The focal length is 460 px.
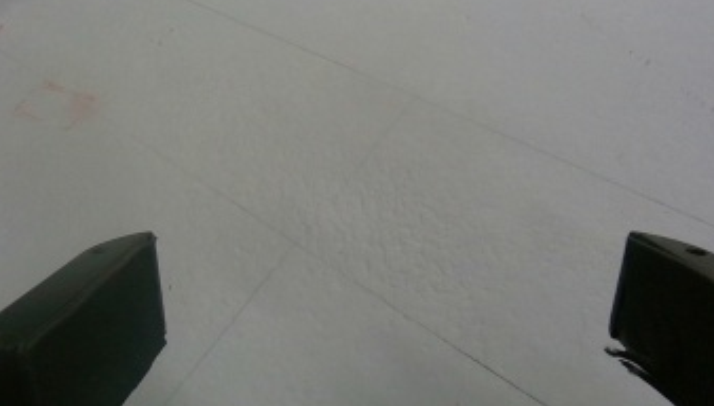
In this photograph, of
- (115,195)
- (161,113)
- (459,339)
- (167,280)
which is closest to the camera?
(459,339)

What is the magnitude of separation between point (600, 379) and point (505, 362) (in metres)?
0.031

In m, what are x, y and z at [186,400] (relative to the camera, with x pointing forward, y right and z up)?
(0.165, -0.063, -0.074)

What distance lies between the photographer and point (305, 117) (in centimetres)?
22.6

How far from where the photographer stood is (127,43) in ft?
0.885

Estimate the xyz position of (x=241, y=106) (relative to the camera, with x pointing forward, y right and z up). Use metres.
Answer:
(0.234, -0.059, 0.049)

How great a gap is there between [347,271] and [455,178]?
6.2cm

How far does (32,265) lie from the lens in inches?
7.93

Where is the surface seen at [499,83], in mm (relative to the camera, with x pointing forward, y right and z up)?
(224, 68, 57)

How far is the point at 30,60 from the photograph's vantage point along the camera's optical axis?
0.273 m

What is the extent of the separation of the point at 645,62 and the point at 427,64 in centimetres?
10.1

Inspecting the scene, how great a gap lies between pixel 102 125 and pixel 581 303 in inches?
9.50

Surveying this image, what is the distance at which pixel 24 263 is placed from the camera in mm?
202

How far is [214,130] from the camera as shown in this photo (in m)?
0.229

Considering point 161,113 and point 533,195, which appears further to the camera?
point 161,113

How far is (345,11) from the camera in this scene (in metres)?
0.262

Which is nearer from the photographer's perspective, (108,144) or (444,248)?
(444,248)

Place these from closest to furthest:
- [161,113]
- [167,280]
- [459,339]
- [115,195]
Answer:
[459,339], [167,280], [115,195], [161,113]

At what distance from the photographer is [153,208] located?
0.687ft

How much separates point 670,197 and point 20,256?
28.3cm

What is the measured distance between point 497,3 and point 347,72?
9.1 centimetres

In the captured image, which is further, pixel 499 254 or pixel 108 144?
pixel 108 144

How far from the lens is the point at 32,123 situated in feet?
0.806
